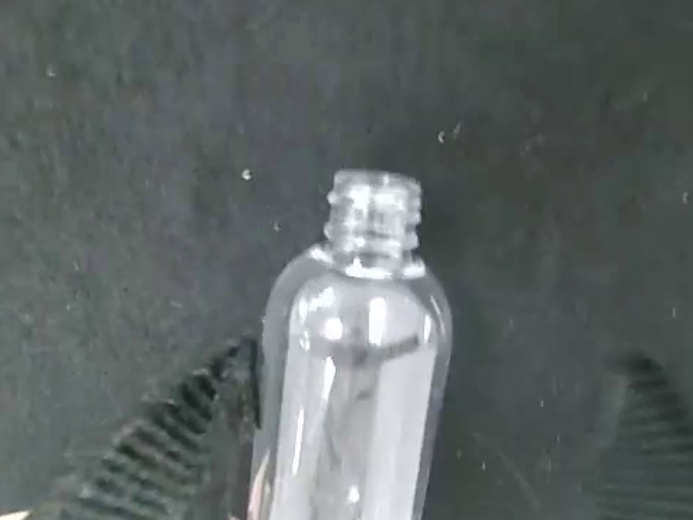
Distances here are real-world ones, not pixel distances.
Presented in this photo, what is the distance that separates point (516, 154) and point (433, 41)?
0.033 meters

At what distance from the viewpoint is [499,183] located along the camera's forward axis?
162mm

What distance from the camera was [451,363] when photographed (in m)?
0.173

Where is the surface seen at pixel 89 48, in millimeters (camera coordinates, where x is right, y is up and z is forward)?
(-57, 47, 143)

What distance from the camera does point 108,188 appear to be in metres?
0.153

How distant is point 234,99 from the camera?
150 millimetres

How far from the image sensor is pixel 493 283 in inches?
6.63

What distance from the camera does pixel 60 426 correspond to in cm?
16.8

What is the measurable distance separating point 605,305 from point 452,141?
0.194 feet

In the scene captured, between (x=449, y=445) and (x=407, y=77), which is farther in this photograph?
(x=449, y=445)

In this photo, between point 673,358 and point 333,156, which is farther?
point 673,358

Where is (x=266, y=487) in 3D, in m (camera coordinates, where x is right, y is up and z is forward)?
(-0.017, -0.048, 0.139)

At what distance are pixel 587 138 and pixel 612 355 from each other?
5.8 centimetres

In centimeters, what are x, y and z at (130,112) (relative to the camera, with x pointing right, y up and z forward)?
(-4.9, 3.4, 14.8)

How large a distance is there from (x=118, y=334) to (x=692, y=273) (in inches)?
5.75

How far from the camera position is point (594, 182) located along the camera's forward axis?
0.164m

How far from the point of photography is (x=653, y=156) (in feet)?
0.536

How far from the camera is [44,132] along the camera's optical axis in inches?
5.82

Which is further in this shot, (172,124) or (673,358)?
(673,358)

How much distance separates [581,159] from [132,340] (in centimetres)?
11.9
